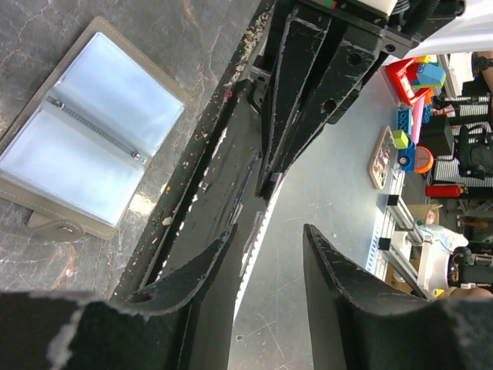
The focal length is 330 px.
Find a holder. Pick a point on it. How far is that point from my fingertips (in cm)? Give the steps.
Where the fingertips would meet: at (270, 227), depth ≈ 14.9 cm
Holder: at (85, 132), depth ≈ 26.6 cm
Forward = object depth − fingertip depth = 26.6 − 14.9 = 11.7 cm
Right of the fingertips ≈ -15.0 cm
Down from the fingertips ≈ -6.2 cm
Total distance = √(forward² + right² + down²) = √(11.7² + (-15.0)² + (-6.2)²) = 20.0 cm
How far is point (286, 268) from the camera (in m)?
0.488
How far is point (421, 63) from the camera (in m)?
0.762
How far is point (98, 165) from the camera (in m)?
0.274
